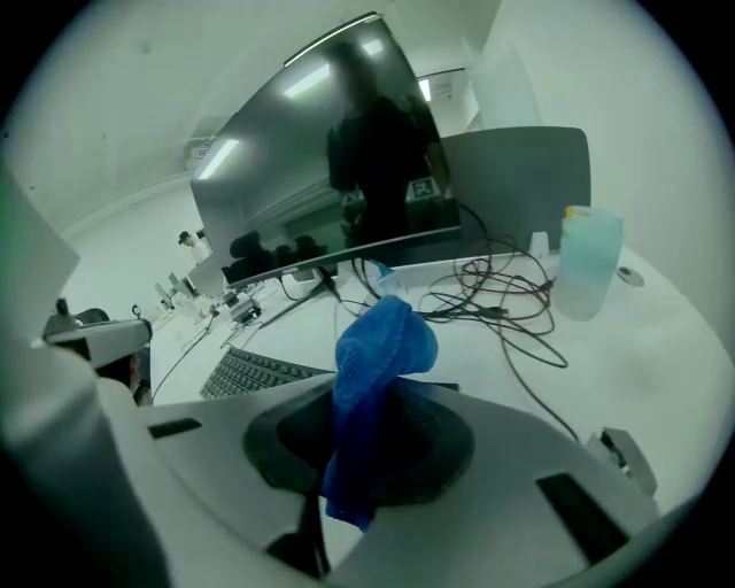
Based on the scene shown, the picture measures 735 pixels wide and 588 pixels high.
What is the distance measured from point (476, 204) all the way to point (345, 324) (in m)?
0.330

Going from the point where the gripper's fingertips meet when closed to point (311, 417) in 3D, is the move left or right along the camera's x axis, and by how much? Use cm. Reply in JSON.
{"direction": "left", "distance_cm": 1.9}

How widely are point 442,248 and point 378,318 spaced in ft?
1.010

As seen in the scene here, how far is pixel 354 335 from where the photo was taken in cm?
9.8

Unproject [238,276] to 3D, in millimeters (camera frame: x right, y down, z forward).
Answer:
(-357, -40, 421)

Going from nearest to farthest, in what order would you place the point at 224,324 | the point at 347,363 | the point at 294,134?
the point at 347,363 < the point at 294,134 < the point at 224,324

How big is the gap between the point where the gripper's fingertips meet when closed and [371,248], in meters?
0.190

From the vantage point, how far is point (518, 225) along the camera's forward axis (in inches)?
10.16

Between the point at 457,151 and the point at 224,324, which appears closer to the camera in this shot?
the point at 457,151

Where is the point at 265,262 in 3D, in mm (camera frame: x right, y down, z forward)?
(-223, -63, 352)

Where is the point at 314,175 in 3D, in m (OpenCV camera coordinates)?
(-0.078, -0.174, 0.228)

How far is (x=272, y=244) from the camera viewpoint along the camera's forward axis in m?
0.320

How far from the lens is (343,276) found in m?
0.363

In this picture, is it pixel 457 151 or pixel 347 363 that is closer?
pixel 347 363

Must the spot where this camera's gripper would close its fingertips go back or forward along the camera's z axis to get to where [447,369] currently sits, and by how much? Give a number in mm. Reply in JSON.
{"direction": "forward", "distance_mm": 77}

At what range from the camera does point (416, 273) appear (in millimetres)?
372

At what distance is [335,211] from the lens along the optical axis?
0.809ft

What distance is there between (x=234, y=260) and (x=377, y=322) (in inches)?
18.47

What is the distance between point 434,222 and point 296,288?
0.486 meters

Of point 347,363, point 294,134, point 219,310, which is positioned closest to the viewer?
point 347,363

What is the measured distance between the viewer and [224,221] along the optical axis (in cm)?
33.9

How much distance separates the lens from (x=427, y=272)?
36.0 centimetres

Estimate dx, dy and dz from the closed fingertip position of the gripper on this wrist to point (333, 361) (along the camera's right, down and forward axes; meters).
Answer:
(-0.043, 0.054, 0.145)

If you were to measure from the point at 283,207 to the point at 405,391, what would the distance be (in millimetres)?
321

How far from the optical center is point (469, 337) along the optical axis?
0.207 m

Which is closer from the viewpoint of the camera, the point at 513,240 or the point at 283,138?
the point at 283,138

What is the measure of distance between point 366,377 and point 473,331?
0.194 m
